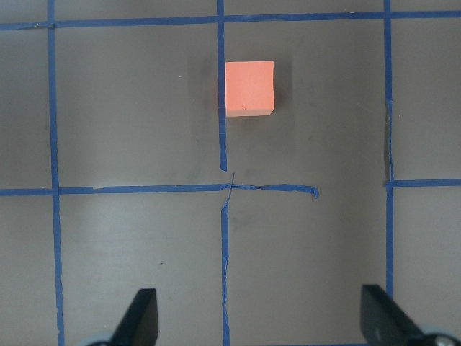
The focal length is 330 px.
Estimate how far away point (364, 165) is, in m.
0.480
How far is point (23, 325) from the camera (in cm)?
49.3
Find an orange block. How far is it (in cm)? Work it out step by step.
Location: (249, 87)
Edges: (226, 89), (274, 88)
Span in the image = √((274 - 226)² + (89 - 88)²) = 48 px
Actual span ≈ 6.0 cm
Distance from the camera = focal length × actual span / span in the image = 330 × 6.0 / 48 = 41.2 cm
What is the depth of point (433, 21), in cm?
47.1
